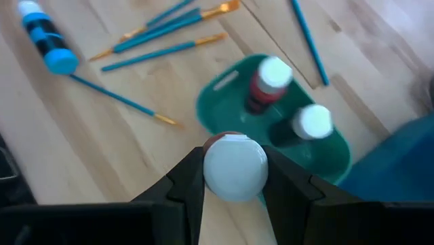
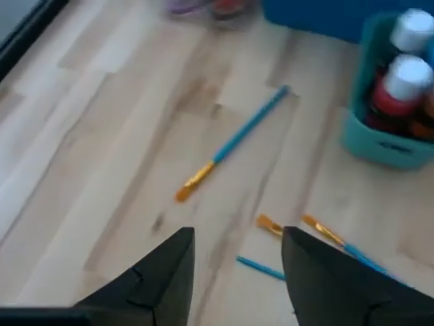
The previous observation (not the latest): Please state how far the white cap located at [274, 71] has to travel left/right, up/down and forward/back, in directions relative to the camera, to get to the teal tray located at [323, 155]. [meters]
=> 0.07 m to the right, 0.08 m down, 0.07 m forward.
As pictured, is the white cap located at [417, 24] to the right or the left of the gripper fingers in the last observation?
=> Right.
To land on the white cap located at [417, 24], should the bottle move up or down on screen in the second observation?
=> Up.
